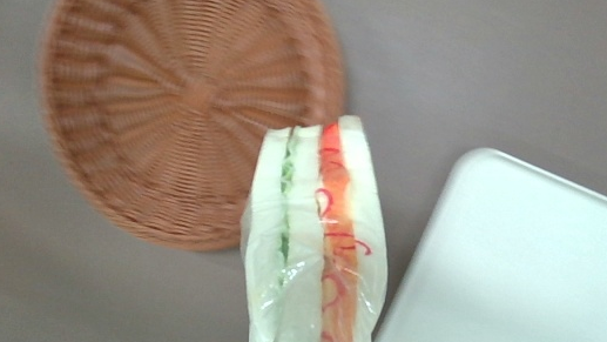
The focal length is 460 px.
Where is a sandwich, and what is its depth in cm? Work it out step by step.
Position in the image: (315, 254)
Opposite edges: (250, 313), (383, 304)
Size in the image = sqrt((383 - 250)^2 + (313 - 304)^2) = 133 px
True size ≈ 4.9 cm
Distance = focal length * true size / size in the image = 460 * 4.9 / 133 = 16.9 cm
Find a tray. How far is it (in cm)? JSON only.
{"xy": [567, 312], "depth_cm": 46.8}
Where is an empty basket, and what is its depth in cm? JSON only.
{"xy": [168, 78], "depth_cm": 45.9}
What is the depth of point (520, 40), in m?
0.433
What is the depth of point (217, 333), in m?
0.513
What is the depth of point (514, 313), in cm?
47.4
